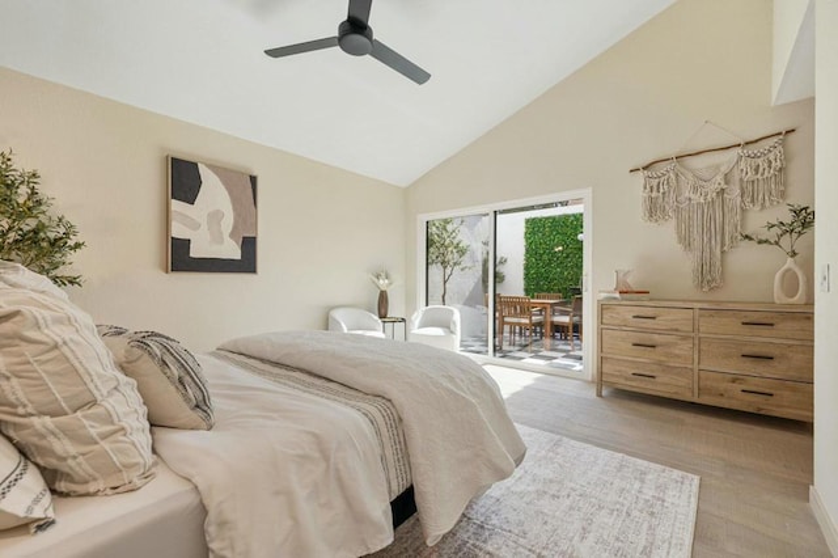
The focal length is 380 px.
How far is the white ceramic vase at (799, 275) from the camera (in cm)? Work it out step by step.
Opposite edges: (790, 257), (790, 304)
True span: about 34.6 cm
Span in pixels = 304 - 257 = 47 px
Distance from the camera = focal length * true span / span in pixels = 380 * 34.6 / 47 = 279.7 cm
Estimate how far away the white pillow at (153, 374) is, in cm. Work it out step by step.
Opposite edges: (97, 325), (211, 427)
True span: about 43.3 cm
Span in pixels = sqrt((211 - 97)^2 + (427 - 325)^2) = 153 px
Distance from the camera = focal length * true span / span in pixels = 380 * 43.3 / 153 = 107.5 cm
